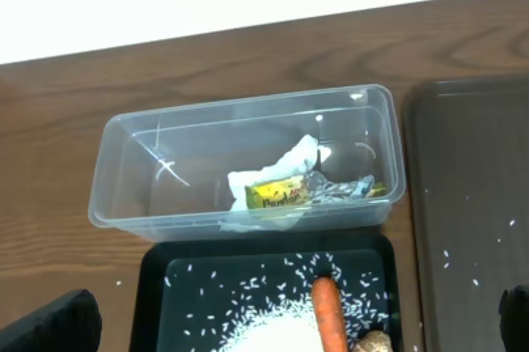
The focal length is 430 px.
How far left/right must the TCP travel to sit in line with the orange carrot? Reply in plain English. The arm's lateral step to align the jaws with the orange carrot is 1.0 inches right.
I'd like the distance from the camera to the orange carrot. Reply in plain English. The estimated depth of the orange carrot from the camera is 16.8 inches.
